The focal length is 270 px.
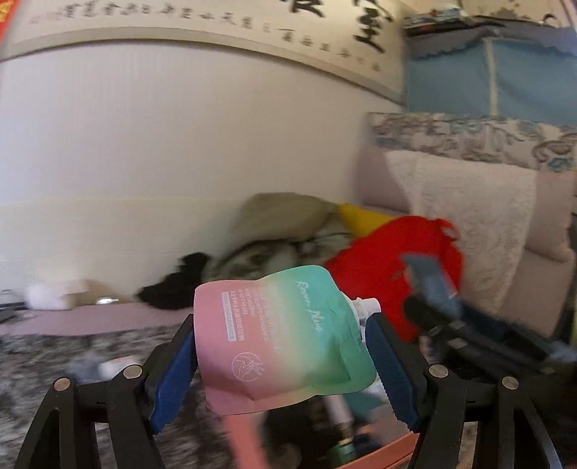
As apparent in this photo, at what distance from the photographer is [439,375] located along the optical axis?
0.060 m

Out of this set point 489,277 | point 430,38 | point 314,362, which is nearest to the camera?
point 314,362

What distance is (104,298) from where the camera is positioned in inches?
26.96

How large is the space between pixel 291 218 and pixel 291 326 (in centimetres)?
58.6

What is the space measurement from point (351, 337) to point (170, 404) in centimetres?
6.7

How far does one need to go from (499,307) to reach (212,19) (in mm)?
1177

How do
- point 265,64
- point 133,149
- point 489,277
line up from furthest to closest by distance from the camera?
point 265,64 > point 133,149 > point 489,277

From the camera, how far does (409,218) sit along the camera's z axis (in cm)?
74.2

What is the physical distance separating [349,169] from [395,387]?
1053 millimetres

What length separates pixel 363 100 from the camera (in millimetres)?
986

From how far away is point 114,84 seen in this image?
0.550m

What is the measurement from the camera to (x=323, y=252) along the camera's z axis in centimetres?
70.9

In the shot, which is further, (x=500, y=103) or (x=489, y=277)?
(x=500, y=103)

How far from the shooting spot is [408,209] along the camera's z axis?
77.6 centimetres

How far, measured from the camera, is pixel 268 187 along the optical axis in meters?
0.891

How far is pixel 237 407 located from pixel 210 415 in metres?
0.398

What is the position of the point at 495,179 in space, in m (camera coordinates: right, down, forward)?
(0.540, -0.169, 0.535)

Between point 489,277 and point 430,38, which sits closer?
point 489,277

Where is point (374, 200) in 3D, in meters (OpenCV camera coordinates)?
(0.304, -0.154, 0.911)

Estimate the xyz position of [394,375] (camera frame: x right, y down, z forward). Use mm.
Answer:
(31, 39, 69)

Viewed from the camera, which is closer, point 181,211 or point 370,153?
point 181,211

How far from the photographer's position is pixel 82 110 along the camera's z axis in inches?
20.65

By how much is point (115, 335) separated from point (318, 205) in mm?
620
